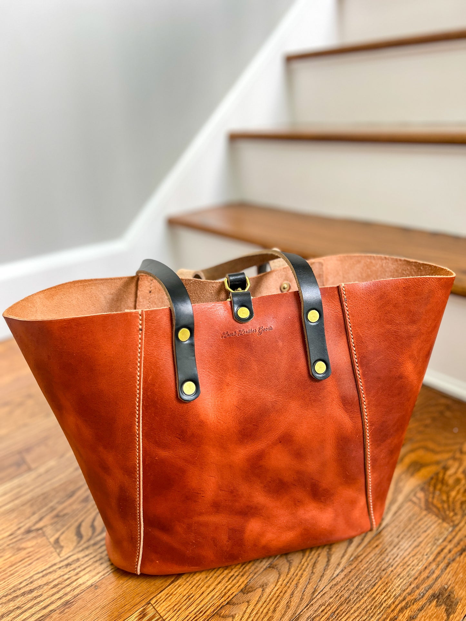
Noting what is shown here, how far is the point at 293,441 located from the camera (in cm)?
55

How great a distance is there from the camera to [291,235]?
1.09 m

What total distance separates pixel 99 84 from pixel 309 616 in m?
1.25

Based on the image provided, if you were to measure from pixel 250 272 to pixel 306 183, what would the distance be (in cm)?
38

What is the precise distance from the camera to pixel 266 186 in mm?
1414

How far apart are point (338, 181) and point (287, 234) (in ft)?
0.75

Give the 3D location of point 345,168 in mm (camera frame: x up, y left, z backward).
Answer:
(349, -277, -1161)

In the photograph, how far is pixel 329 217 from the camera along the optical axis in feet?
4.07

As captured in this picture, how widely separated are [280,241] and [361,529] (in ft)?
2.01

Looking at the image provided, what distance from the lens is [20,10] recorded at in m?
1.09

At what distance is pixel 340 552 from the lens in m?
0.61

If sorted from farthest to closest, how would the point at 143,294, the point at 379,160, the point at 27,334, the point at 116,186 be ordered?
1. the point at 116,186
2. the point at 379,160
3. the point at 143,294
4. the point at 27,334

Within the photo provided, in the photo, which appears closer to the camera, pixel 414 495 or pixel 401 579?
pixel 401 579

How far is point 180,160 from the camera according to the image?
4.66 feet

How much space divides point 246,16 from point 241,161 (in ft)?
1.40

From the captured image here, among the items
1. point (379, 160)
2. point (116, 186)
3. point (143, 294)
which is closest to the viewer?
point (143, 294)

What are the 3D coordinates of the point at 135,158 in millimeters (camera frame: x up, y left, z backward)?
(430, 276, -1337)

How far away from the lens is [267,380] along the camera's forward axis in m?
0.53

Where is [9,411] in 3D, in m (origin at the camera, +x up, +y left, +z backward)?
(-0.20, 0.45, -0.95)

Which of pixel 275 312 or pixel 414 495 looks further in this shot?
pixel 414 495

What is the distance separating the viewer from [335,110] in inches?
54.4

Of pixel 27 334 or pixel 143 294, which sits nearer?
pixel 27 334

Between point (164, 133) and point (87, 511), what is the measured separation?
105 cm
